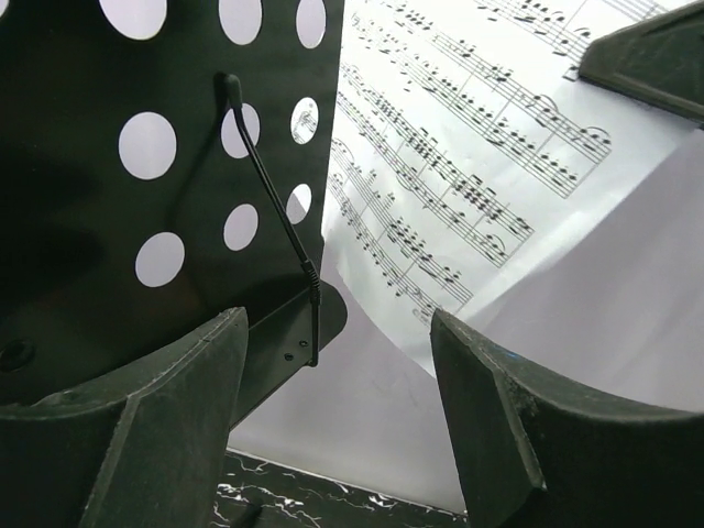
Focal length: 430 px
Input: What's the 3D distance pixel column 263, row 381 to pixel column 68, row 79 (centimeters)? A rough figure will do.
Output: 14
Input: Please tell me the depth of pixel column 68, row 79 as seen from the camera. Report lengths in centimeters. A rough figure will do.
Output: 11
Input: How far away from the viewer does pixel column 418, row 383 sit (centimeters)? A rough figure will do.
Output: 55
